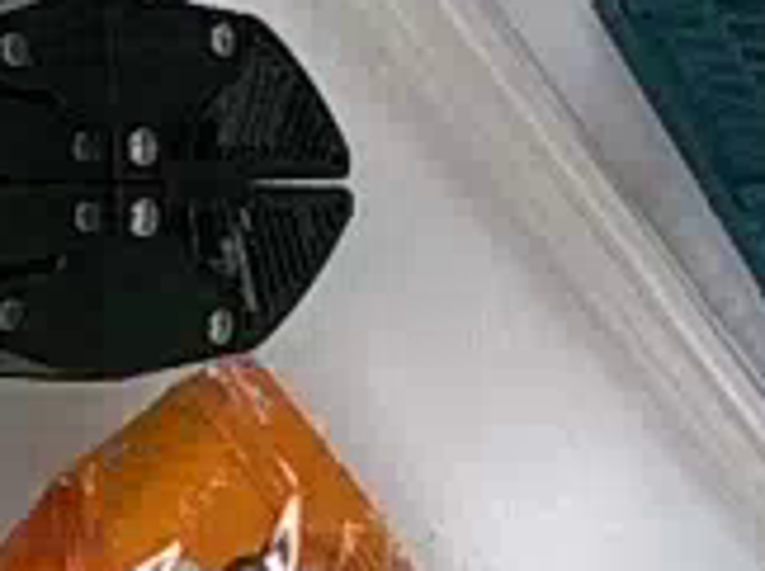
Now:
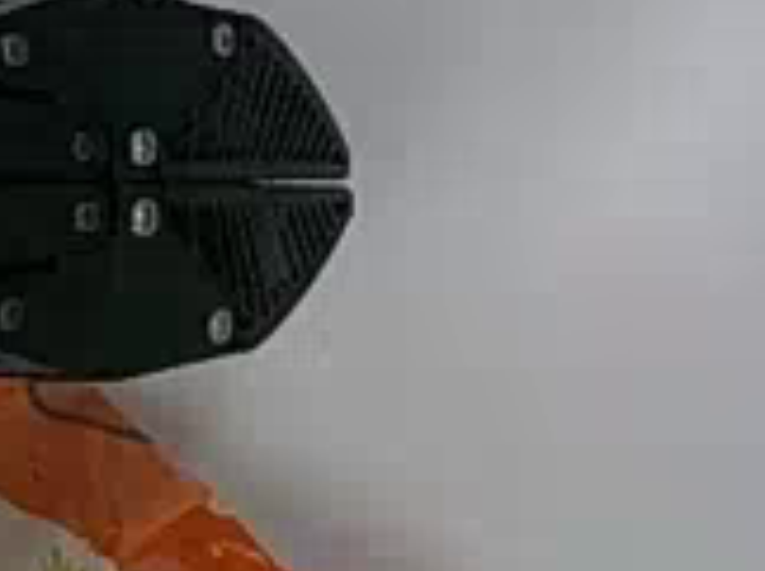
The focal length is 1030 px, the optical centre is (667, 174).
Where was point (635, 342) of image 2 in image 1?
out of view
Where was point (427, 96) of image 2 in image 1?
out of view
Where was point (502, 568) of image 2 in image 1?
out of view
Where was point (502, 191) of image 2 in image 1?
out of view
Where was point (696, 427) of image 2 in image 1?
out of view
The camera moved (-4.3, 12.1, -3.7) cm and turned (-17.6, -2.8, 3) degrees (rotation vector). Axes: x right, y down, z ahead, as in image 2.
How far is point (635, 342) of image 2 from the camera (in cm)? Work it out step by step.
Same point in image 1: out of view, so can't triangulate
Estimated depth ≈ 34.0 cm
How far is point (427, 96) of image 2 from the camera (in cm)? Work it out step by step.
Same point in image 1: out of view, so can't triangulate
Estimated depth ≈ 28.0 cm
